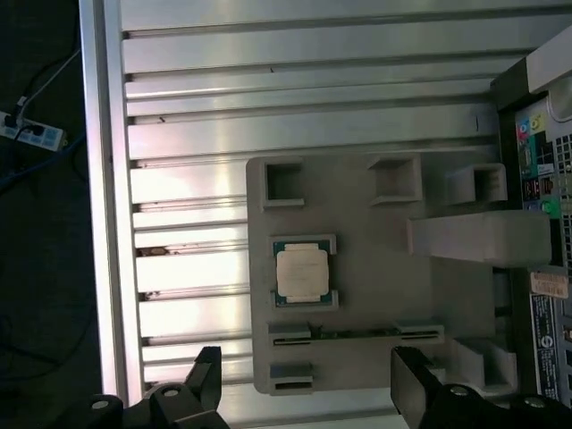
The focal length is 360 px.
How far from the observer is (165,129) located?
1.047 feet

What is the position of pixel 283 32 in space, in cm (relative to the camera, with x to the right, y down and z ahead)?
(-0.1, -17.2, 32.4)

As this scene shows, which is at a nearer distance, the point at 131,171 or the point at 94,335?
the point at 131,171

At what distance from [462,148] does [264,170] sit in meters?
0.189

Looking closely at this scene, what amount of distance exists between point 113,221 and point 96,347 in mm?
990

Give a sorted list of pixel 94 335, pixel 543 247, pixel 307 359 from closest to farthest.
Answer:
1. pixel 543 247
2. pixel 307 359
3. pixel 94 335

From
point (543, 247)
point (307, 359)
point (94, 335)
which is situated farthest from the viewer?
point (94, 335)

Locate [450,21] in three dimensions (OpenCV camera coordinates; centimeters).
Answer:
(15.4, -18.6, 32.7)

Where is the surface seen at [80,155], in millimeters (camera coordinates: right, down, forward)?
(-650, -206, 1121)

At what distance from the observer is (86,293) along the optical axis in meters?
1.111

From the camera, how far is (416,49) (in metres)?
0.326

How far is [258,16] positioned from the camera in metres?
0.324

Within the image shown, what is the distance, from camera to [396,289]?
0.312 m

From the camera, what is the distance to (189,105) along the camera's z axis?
32.1 centimetres

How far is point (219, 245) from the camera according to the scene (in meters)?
0.318

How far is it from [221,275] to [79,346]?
1051mm

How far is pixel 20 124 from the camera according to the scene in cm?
108.9

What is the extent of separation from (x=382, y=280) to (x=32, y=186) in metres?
1.207

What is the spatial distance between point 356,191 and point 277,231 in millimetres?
78

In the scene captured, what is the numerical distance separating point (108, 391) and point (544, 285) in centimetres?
37.9

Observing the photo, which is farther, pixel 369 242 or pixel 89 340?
pixel 89 340

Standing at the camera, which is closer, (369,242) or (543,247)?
(543,247)

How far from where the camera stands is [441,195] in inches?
12.40
